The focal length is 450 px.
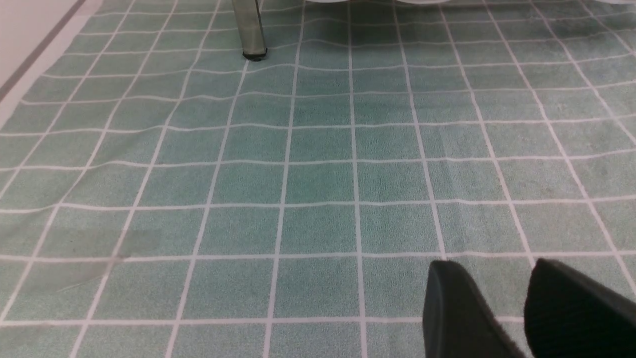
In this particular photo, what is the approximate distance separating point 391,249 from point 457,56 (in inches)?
8.57

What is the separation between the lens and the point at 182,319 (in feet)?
0.739

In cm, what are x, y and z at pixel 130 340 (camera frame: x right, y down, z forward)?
(-9.0, 7.8, 21.8)

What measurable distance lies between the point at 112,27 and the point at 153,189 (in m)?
0.251

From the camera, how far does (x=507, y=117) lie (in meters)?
0.329

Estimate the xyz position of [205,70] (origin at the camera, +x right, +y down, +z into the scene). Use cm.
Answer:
(-9.7, -9.3, 39.1)

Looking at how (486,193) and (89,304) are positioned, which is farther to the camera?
(486,193)

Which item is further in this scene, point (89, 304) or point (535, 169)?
point (535, 169)

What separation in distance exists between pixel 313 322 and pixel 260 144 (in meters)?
0.141

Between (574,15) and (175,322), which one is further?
(574,15)

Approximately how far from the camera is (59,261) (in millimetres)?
253

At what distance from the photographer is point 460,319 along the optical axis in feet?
0.276

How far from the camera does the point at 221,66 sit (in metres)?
0.395

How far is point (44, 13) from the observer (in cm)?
45.4

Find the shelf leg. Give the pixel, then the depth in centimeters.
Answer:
[250,29], 38.6 centimeters

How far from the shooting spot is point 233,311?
22.7 centimetres

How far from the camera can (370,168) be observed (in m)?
0.297

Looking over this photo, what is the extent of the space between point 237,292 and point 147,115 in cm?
17.9
